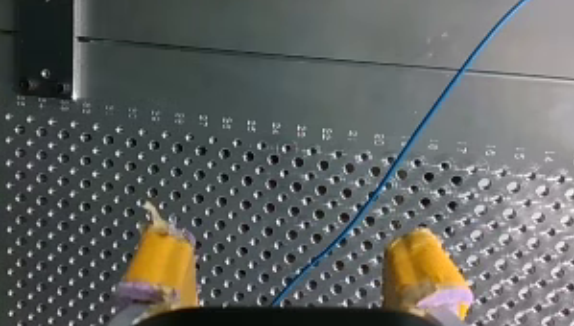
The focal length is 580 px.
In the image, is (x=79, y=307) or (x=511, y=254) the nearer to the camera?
(x=511, y=254)

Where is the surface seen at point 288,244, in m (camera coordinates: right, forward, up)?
(0.002, 0.465, -0.066)

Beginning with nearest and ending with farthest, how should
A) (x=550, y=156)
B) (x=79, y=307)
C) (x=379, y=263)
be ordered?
(x=550, y=156) < (x=379, y=263) < (x=79, y=307)

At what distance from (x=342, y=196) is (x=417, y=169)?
6.1 cm

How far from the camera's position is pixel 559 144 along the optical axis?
0.41m

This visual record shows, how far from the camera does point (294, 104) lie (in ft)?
1.45

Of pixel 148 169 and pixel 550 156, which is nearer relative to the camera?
pixel 550 156

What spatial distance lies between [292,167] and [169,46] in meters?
0.14

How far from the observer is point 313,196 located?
454 millimetres

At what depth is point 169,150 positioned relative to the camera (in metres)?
0.47

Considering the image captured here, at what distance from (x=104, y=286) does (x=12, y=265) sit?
89 millimetres

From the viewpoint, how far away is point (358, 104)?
1.424 feet

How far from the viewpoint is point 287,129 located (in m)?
0.45

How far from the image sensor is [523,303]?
1.442 ft

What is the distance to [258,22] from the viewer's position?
0.44m

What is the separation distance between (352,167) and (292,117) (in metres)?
0.06

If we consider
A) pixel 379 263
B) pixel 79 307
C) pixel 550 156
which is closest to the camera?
pixel 550 156

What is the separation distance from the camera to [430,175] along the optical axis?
439 millimetres

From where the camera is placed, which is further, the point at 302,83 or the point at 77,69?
the point at 77,69

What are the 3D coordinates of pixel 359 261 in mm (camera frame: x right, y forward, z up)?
(58, 457, -78)

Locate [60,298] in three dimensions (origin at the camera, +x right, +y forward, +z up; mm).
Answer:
(-201, 515, -120)

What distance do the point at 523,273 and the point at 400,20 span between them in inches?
8.23

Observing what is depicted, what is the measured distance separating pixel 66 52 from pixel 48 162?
0.10 meters
